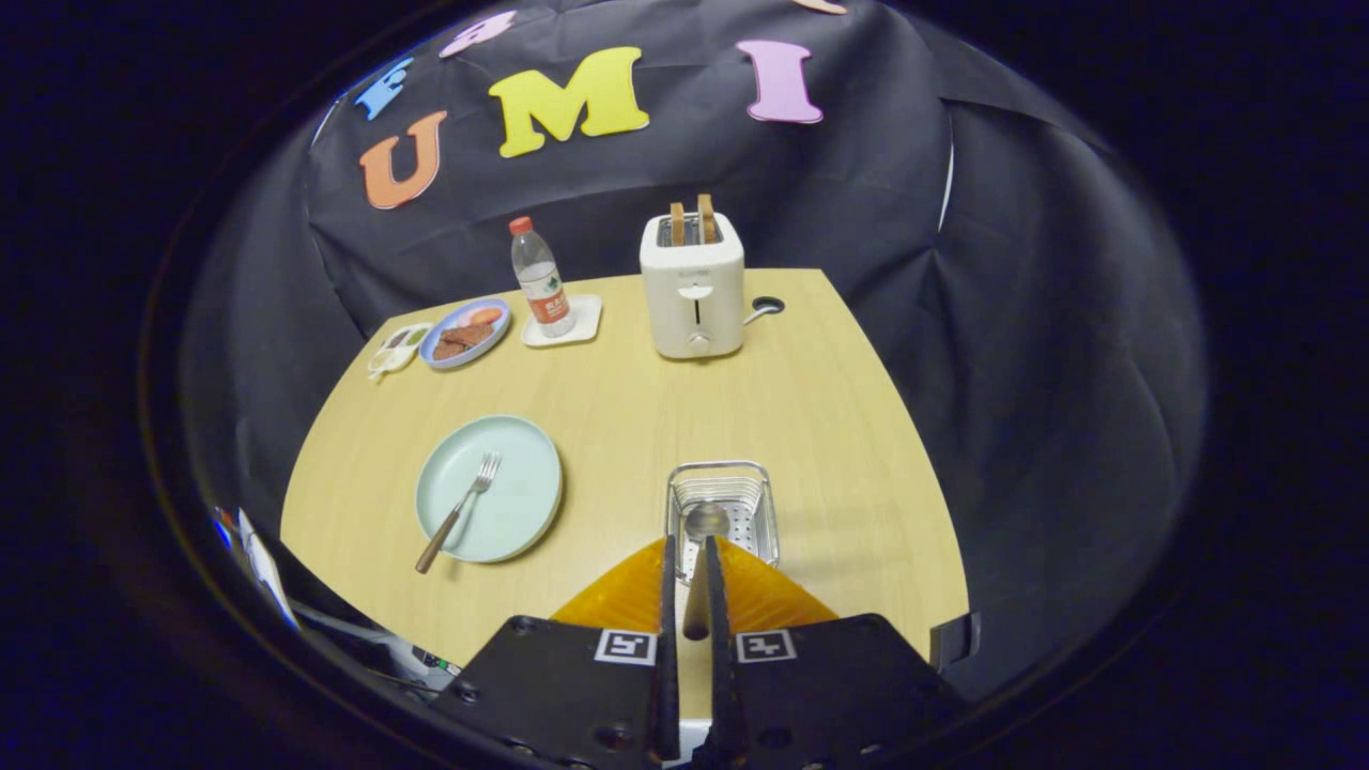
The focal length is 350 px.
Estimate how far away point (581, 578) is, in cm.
26.7
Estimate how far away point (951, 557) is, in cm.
23.7
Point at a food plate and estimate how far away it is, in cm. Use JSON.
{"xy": [477, 311], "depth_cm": 59.5}
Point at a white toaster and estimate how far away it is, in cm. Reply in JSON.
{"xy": [691, 274], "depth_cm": 36.1}
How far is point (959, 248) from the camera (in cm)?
53.8
